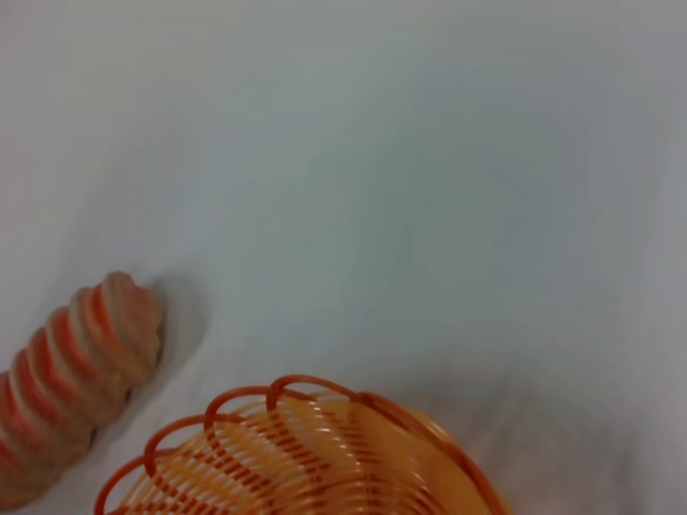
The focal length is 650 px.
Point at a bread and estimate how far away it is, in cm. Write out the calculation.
Location: (76, 370)
Opposite edges: (20, 350), (107, 426)
Size in the image = √((107 - 20)² + (426 - 350)²) = 116 px
Physical size ≈ 6.3 cm
Depth = focal length × physical size / size in the image = 650 × 6.3 / 116 = 35.3 cm
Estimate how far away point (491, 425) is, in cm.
24.5
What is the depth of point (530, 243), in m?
0.26
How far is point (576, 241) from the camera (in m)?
0.25
